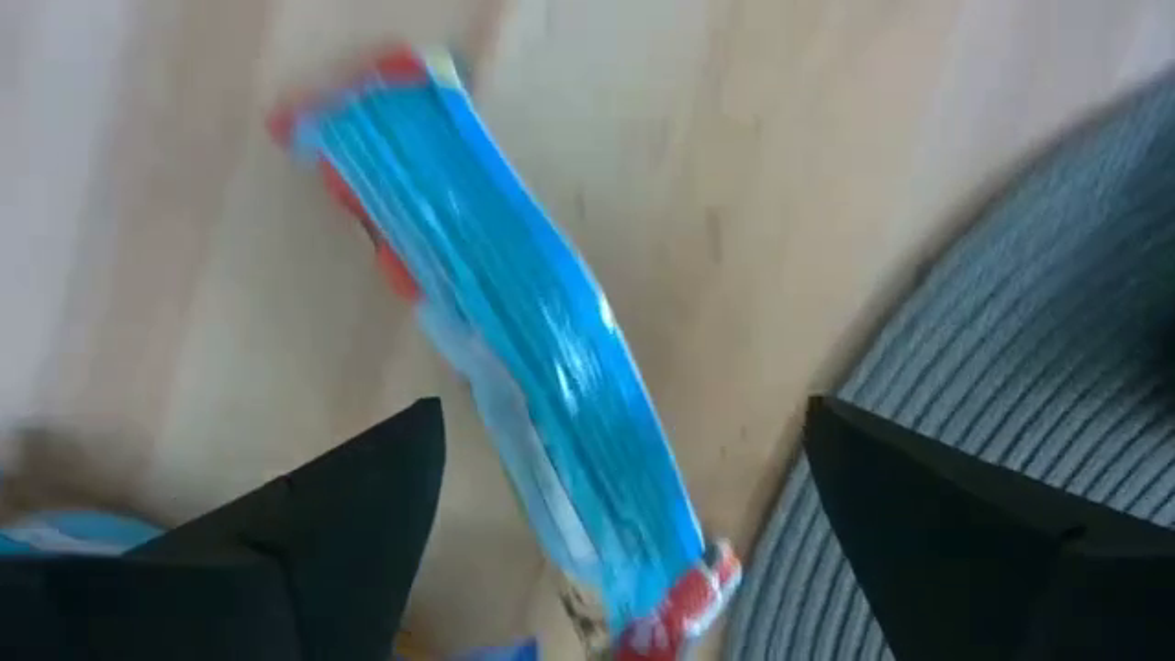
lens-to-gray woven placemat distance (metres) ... 0.130
